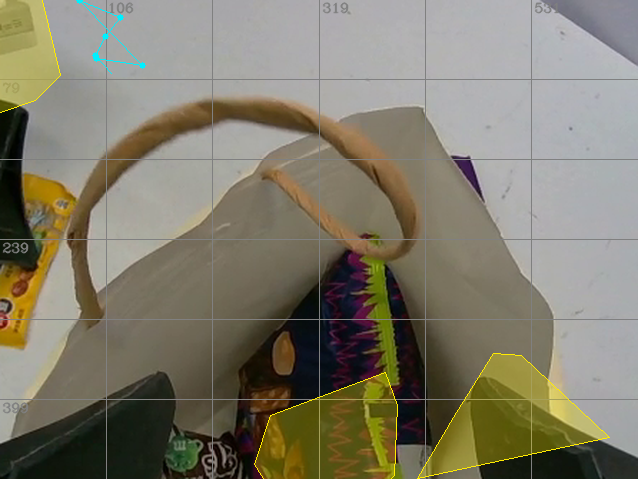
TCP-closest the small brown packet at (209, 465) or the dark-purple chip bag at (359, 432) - the dark-purple chip bag
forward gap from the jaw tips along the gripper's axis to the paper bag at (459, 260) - 6.9 centimeters
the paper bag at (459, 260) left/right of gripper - right
